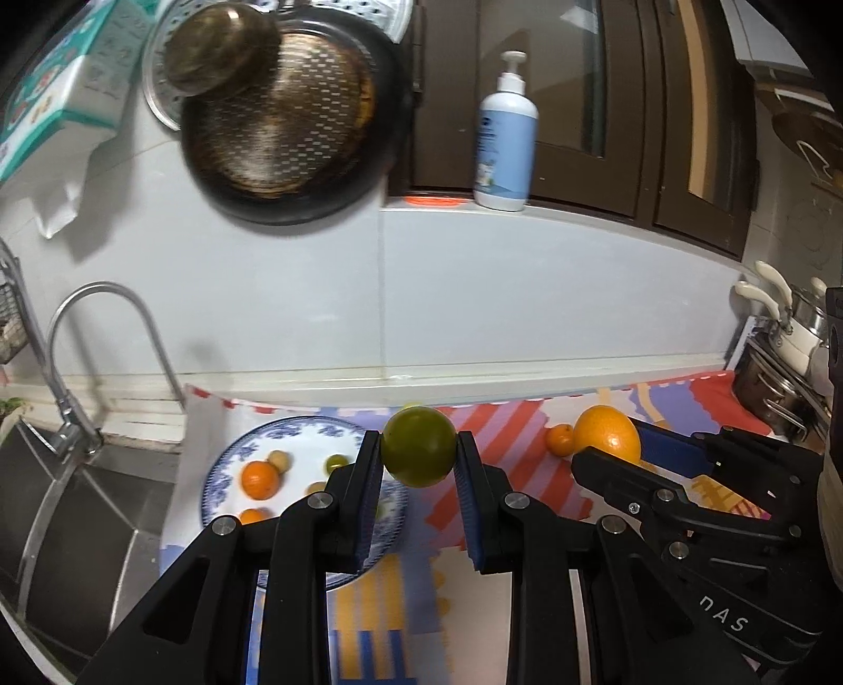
As for the green fruit at pixel x=420, y=438 and the blue-patterned plate at pixel x=309, y=438, the farther away is the blue-patterned plate.
The width across the green fruit at pixel x=420, y=438 works out to 0.03 meters.
